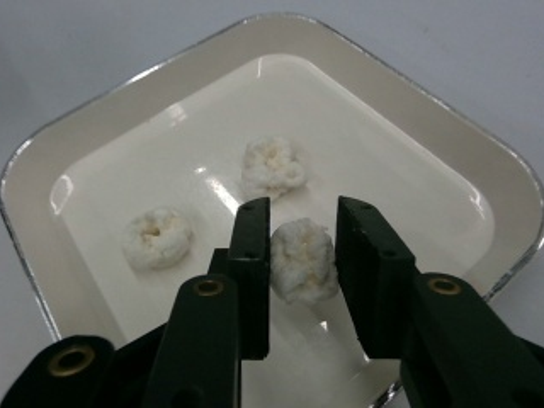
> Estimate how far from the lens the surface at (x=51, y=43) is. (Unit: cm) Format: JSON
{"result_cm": 20.8}
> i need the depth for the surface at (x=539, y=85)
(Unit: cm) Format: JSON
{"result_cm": 16.4}
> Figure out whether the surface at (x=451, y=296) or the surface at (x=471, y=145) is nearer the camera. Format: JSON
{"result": "surface at (x=451, y=296)"}
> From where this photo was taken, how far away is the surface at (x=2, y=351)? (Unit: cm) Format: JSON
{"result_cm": 12.1}
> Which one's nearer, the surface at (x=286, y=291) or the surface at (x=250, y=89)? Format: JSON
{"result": "surface at (x=286, y=291)"}
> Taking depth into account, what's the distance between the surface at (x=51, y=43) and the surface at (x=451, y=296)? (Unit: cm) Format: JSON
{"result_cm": 23.7}
